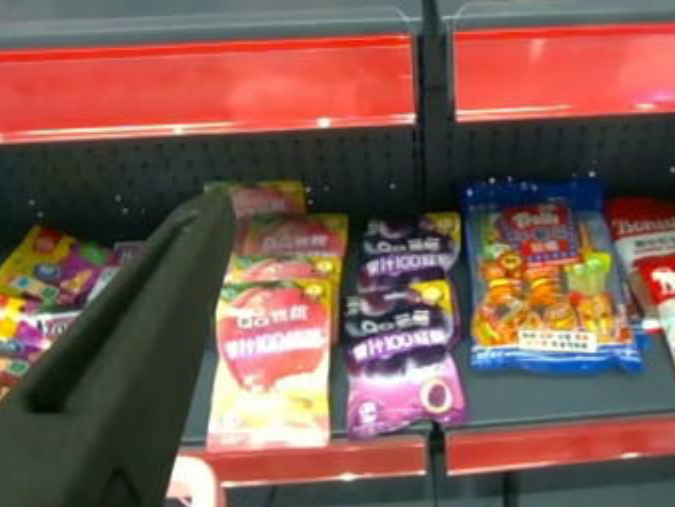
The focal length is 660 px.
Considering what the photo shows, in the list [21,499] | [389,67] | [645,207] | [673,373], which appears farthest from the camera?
[645,207]

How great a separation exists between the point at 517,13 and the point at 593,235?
0.450 meters

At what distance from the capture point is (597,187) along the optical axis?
74.1 cm

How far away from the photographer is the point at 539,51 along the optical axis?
30.9 centimetres

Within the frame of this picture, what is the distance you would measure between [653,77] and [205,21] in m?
0.223

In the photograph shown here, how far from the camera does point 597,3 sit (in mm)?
300

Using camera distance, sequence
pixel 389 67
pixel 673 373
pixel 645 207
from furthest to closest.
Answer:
pixel 645 207 > pixel 673 373 > pixel 389 67

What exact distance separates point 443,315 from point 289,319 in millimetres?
156

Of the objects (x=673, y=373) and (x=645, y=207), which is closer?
(x=673, y=373)

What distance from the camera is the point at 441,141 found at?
2.434 feet

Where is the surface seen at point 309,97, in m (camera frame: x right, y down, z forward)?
(-0.013, -0.079, 0.337)

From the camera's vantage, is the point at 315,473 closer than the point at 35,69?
No

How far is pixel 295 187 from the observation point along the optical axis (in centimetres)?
79.5

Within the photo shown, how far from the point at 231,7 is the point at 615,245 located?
52.2 centimetres

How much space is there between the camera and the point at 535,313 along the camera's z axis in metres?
0.638

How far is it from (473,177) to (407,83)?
18.59 inches

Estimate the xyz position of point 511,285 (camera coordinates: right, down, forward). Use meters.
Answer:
(0.180, 0.033, 0.663)

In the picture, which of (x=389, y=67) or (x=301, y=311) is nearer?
(x=389, y=67)

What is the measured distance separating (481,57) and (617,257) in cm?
44.8

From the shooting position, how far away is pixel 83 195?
86.9 centimetres

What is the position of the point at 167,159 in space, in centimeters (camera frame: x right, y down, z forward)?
(-19.6, -11.2, 81.9)

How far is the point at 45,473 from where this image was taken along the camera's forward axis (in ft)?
0.249

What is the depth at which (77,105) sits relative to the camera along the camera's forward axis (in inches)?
14.21
